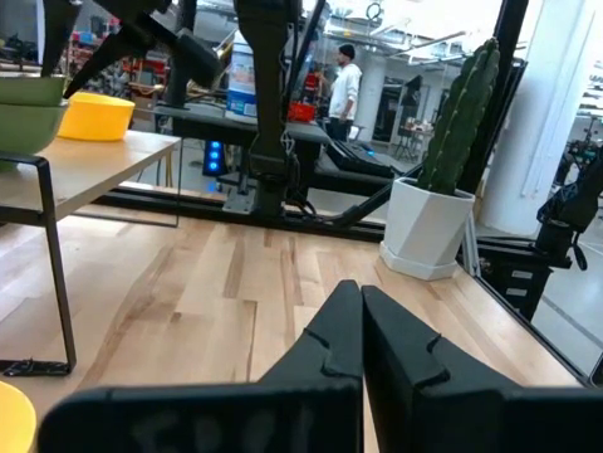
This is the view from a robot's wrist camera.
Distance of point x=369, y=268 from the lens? 73.8 centimetres from the camera.
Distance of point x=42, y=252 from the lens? 57.0 centimetres from the camera.
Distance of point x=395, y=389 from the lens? 6.9 centimetres from the camera.
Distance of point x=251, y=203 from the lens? 90.4 centimetres from the camera.
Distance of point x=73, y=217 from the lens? 70.8 centimetres from the camera.
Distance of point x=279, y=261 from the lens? 69.4 centimetres from the camera.
